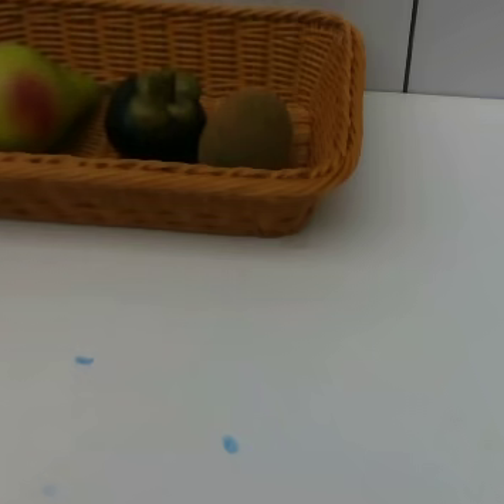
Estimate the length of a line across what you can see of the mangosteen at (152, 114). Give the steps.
Real span ≈ 6.2 cm
Endpoints: (109, 111), (205, 118)
Span in pixels = √((205 - 109)² + (118 - 111)²) = 96 px
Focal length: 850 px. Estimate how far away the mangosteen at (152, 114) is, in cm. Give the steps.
Depth = focal length · real span / span in pixels = 850 · 6.2 / 96 = 54.9 cm
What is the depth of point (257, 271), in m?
0.569
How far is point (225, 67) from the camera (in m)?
0.660
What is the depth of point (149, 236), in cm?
58.9
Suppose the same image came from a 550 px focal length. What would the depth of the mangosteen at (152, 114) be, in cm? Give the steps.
Depth = focal length · real span / span in pixels = 550 · 6.2 / 96 = 35.5 cm
